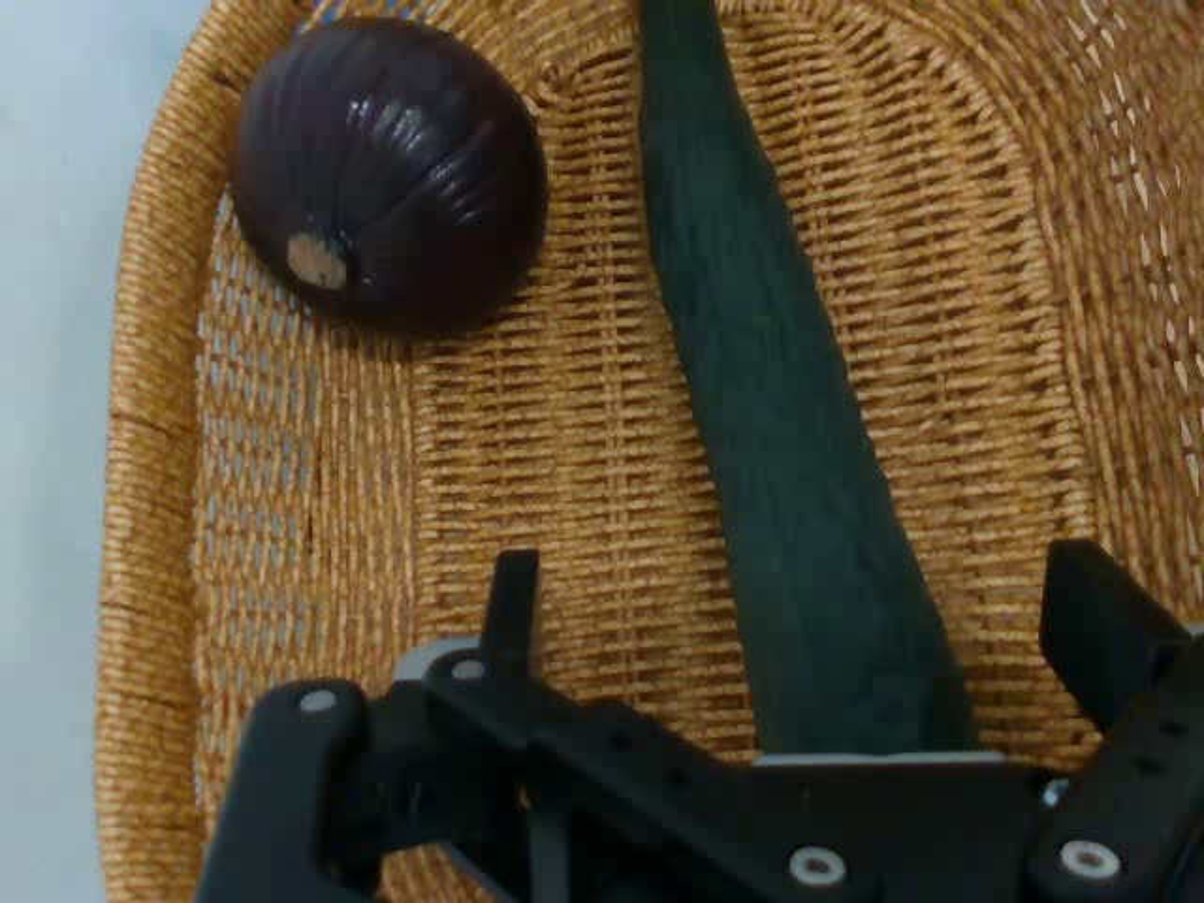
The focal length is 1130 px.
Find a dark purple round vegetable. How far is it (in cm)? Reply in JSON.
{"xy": [390, 179], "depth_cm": 27.1}
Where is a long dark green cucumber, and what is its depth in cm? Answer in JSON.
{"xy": [851, 663], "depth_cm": 21.4}
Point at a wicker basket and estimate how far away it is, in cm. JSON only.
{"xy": [988, 160], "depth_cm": 28.4}
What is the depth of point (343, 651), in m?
0.301
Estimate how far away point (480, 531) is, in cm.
30.9
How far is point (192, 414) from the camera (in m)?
0.295
